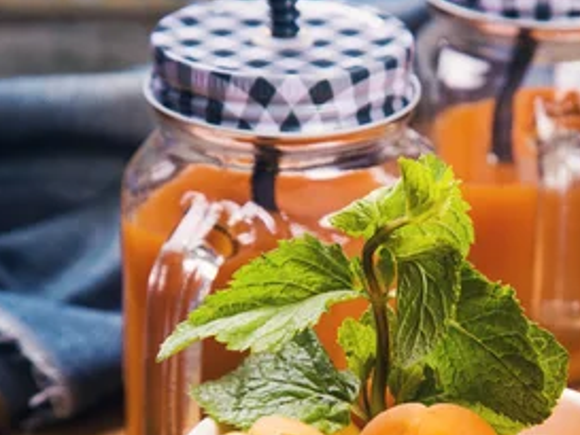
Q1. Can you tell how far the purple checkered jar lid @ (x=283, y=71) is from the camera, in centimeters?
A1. 73.5 centimeters

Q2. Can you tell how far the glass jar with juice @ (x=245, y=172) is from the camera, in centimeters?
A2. 75.6 centimeters

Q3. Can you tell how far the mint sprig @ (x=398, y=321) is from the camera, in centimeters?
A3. 65.9 centimeters

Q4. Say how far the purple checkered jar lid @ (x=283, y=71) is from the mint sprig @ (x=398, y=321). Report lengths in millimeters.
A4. 106 millimeters

